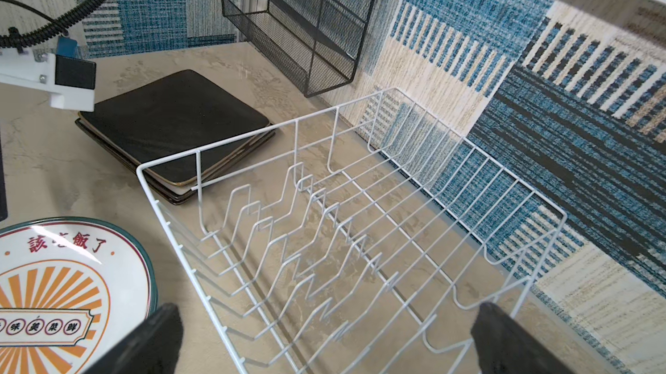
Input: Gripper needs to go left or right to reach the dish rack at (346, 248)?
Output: right
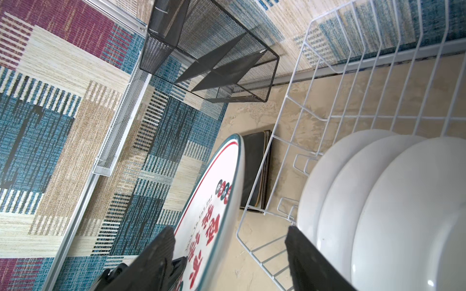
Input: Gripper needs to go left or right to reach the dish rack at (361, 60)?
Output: right
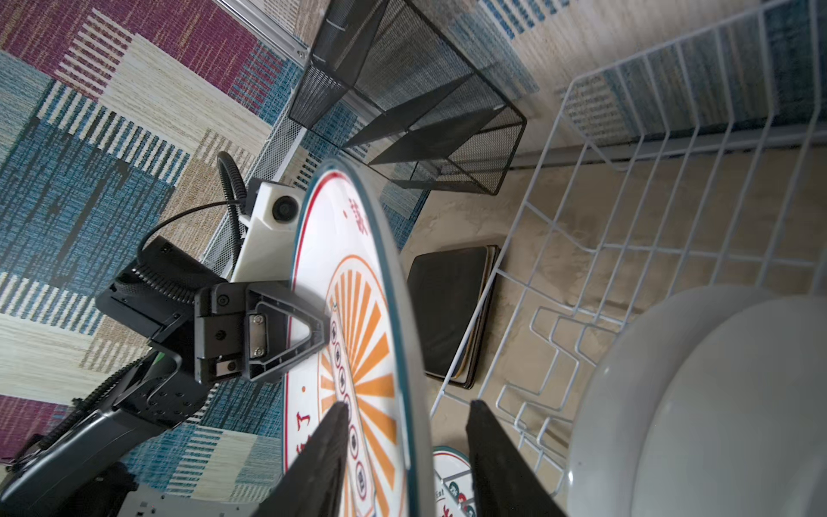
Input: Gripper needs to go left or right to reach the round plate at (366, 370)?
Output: left
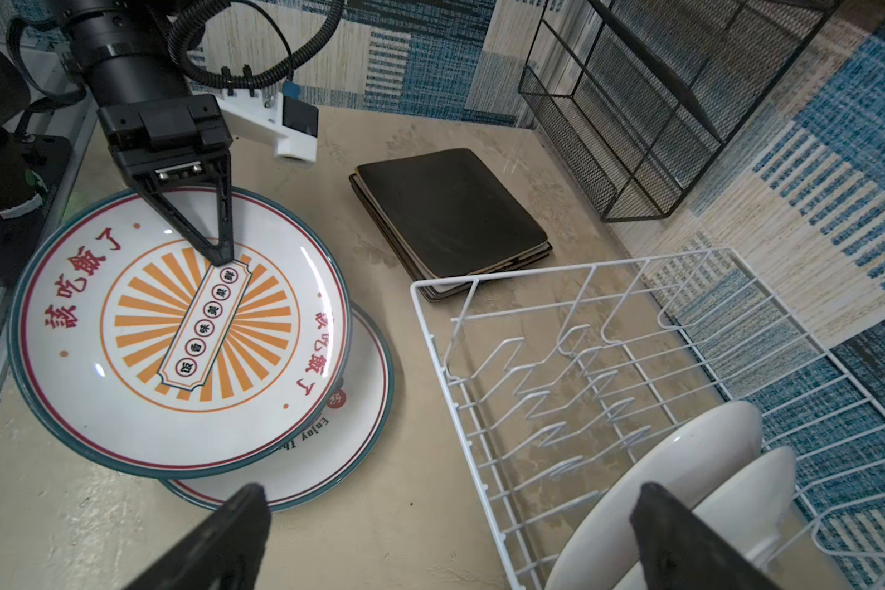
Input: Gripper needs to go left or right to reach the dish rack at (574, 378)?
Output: right
